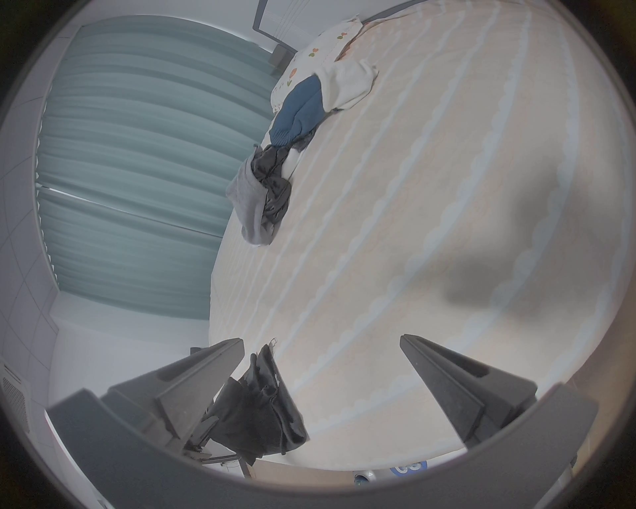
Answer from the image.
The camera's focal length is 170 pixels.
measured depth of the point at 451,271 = 122 millimetres
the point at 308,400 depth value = 215 millimetres
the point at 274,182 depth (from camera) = 392 millimetres
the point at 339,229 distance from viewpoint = 244 millimetres
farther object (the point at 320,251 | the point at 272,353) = the point at 272,353
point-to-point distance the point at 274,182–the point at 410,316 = 391 millimetres
